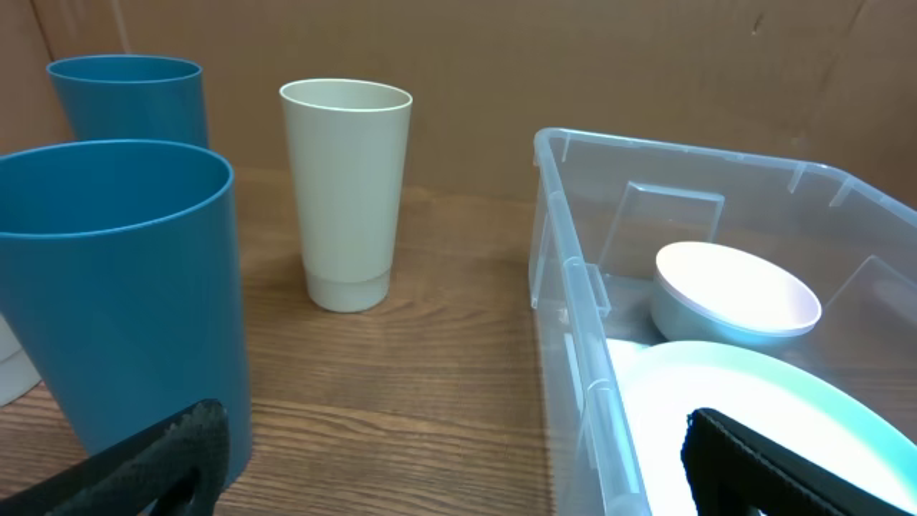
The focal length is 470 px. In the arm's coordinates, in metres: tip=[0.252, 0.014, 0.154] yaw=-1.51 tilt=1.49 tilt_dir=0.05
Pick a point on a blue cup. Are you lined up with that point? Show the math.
Blue cup: pixel (132, 95)
Going straight down, the gripper lands: below the image
Offset right in the image ≈ -0.207 m
Offset up in the image ≈ 0.237 m
Image right, in the arm's axes = (cos(yaw), sin(yaw)) = (cos(-1.51), sin(-1.51)) = (0.061, -0.998)
Image up, in the arm's axes = (-sin(yaw), cos(yaw)) = (0.998, 0.061)
Move = offset right × image right + offset up × image up = -0.207 × (0.061, -0.998) + 0.237 × (0.998, 0.061) = (0.224, 0.221) m
Goal = tip + move = (0.252, 0.014) + (0.224, 0.221) = (0.476, 0.235) m
Distance to move = √(0.224² + 0.221²) = 0.315 m
Lined up (within 0.02 m)? 0.315 ≥ 0.02, so no
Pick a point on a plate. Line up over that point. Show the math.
Plate: pixel (682, 377)
Going straight down, the gripper lands: below the image
Offset right in the image ≈ 0.170 m
Offset up in the image ≈ 0.167 m
Image right, in the arm's axes = (cos(yaw), sin(yaw)) = (cos(-1.51), sin(-1.51)) = (0.061, -0.998)
Image up, in the arm's axes = (-sin(yaw), cos(yaw)) = (0.998, 0.061)
Move = offset right × image right + offset up × image up = 0.170 × (0.061, -0.998) + 0.167 × (0.998, 0.061) = (0.177, -0.159) m
Goal = tip + move = (0.252, 0.014) + (0.177, -0.159) = (0.429, -0.145) m
Distance to move = √(0.177² + (-0.159)²) = 0.238 m
Lined up to begin with (within 0.02 m)? 0.238 ≥ 0.02, so no
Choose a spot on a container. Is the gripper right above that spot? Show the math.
Container: pixel (635, 194)
Going straight down, the gripper lands: below the image
Offset right in the image ≈ 0.171 m
Offset up in the image ≈ 0.332 m
Image right, in the arm's axes = (cos(yaw), sin(yaw)) = (cos(-1.51), sin(-1.51)) = (0.061, -0.998)
Image up, in the arm's axes = (-sin(yaw), cos(yaw)) = (0.998, 0.061)
Move = offset right × image right + offset up × image up = 0.171 × (0.061, -0.998) + 0.332 × (0.998, 0.061) = (0.342, -0.150) m
Goal = tip + move = (0.252, 0.014) + (0.342, -0.150) = (0.594, -0.136) m
Distance to move = √(0.342² + (-0.150)²) = 0.373 m
Lined up (within 0.02 m)? 0.373 ≥ 0.02, so no
